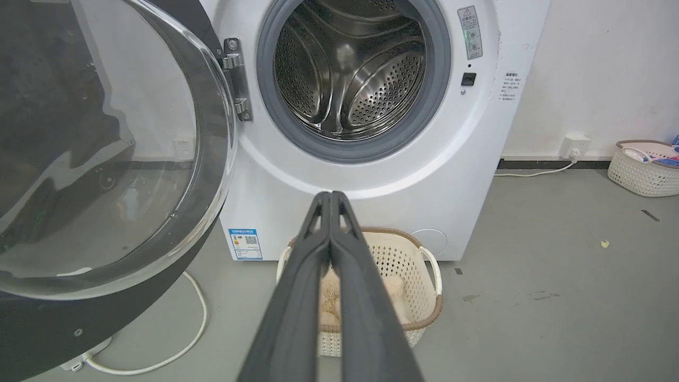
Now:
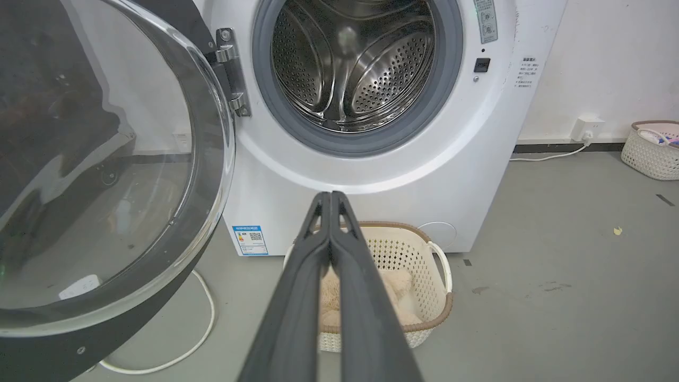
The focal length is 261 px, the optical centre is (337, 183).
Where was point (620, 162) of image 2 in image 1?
[607, 179]
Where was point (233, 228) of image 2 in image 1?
[229, 231]
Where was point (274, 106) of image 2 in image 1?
[275, 112]
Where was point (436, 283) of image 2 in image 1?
[427, 287]
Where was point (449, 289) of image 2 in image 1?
[438, 292]
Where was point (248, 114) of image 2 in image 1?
[250, 119]
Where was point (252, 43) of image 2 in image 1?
[256, 53]
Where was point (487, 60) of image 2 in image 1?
[473, 75]
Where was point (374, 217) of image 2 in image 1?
[368, 222]
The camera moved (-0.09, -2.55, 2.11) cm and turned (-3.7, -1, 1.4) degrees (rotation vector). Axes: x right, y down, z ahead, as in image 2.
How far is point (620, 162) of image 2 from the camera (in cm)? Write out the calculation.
Same point in image 1: (607, 179)
Lens distortion: too large to triangulate
Estimated depth ≈ 101.1 cm
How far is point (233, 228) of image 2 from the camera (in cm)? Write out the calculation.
Same point in image 1: (229, 231)
Lens distortion: small
Corrected for the turn = (229, 231) rotated by (3.7, 1, -1.4) degrees = (236, 216)
Parallax in y = 216 − 228 = -12 px
Pixels from centre = 216 − 183 = 33 px
Depth = (focal length × move down − pixels from centre × move ahead) / parallax = (261 × (-2.55) − 33 × 2.11) / (-12) = (-665.55 − 69.63) / (-12) = -735.18 / (-12) = 61.3 cm
